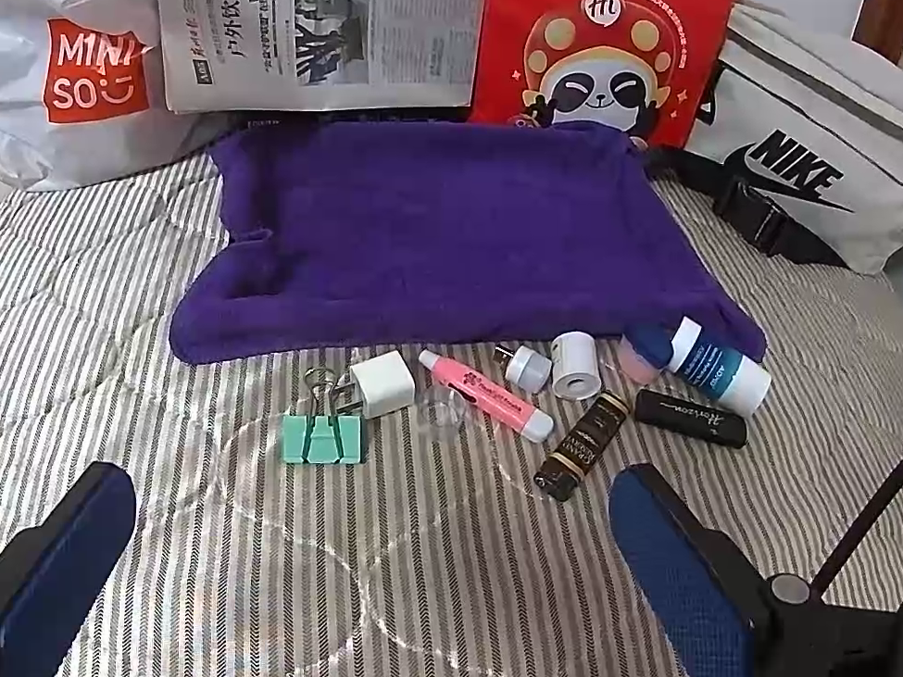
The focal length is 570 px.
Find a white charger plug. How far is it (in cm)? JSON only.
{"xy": [381, 385], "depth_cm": 30.6}
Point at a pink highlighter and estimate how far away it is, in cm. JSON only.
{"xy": [483, 395], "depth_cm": 31.7}
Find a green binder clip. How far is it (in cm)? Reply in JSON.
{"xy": [323, 438], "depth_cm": 29.5}
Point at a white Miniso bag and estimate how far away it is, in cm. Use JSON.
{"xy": [59, 31], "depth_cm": 34.9}
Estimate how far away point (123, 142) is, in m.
0.425
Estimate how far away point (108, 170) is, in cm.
44.9
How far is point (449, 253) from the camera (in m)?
0.406
